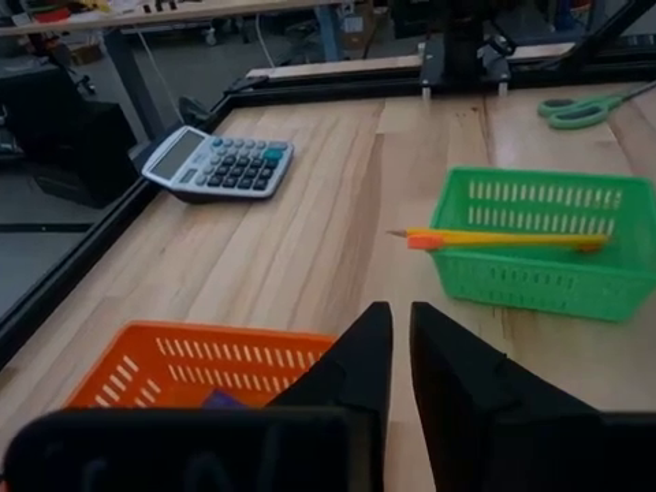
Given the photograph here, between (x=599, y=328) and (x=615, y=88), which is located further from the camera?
(x=615, y=88)

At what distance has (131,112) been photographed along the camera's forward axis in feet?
9.825

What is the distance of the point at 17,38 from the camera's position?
7.794 feet

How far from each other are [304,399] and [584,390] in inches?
10.27

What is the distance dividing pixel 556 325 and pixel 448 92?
1.430 ft

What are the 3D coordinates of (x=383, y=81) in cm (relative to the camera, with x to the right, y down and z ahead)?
(8.5, -25.3, 67.5)

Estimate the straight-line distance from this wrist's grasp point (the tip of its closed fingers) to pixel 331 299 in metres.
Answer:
0.250

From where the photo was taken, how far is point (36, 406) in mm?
330

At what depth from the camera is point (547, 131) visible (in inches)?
19.74

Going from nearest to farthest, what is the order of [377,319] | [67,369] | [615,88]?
[377,319] → [67,369] → [615,88]

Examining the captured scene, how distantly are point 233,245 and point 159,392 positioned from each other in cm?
16.6

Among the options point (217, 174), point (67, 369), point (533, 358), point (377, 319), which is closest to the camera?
point (377, 319)

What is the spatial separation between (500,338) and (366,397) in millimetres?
265

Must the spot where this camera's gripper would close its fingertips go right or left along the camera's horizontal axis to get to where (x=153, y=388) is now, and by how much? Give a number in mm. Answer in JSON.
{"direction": "left", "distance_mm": 136}

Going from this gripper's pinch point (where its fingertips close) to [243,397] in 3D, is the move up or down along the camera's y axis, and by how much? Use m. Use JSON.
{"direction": "down", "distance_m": 0.081}

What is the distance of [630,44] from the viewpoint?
24.09 inches

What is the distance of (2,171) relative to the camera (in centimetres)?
293.9

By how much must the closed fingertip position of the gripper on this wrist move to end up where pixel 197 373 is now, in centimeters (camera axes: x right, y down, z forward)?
(-10.6, 6.5, 19.3)

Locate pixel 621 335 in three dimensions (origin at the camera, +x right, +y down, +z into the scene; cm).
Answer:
(19.6, 6.0, 27.9)

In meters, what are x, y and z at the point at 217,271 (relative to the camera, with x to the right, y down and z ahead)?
(-0.099, 0.023, 0.412)

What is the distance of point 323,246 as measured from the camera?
0.412 m

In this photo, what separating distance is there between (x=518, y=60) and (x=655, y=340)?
50.3cm

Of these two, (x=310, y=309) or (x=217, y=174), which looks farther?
(x=217, y=174)

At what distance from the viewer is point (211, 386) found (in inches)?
11.96

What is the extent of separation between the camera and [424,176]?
47.2 centimetres

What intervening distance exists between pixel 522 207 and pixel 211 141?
0.391m

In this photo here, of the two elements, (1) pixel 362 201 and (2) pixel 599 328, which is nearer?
(2) pixel 599 328
